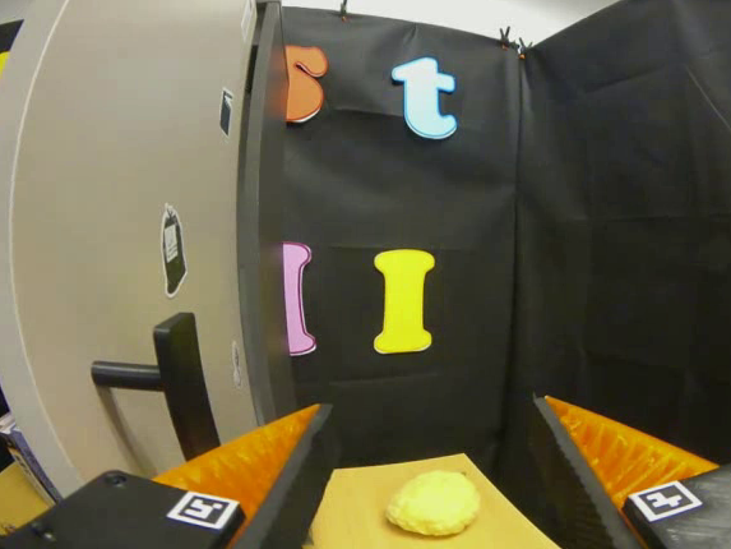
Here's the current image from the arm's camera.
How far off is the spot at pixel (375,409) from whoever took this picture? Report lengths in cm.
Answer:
99.9 centimetres
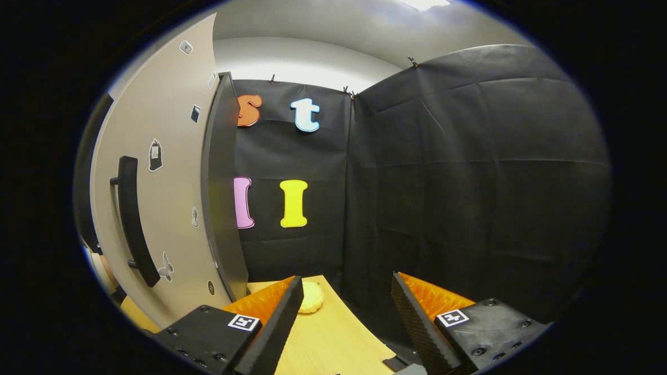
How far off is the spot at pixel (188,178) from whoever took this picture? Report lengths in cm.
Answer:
27.6 centimetres
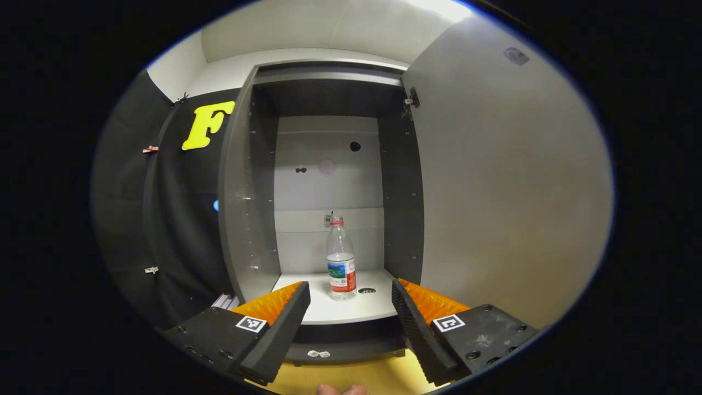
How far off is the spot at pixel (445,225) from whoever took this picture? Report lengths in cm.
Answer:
25.3 centimetres
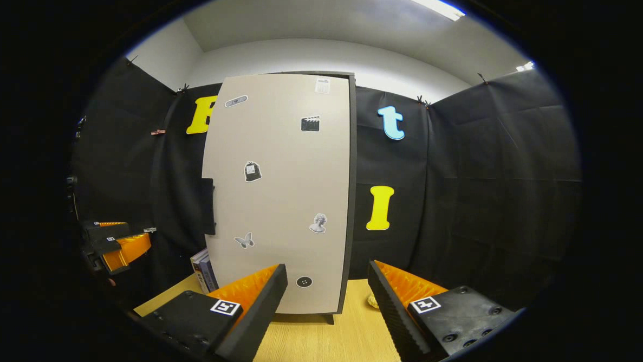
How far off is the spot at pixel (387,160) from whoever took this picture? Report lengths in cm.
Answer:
99.2 centimetres
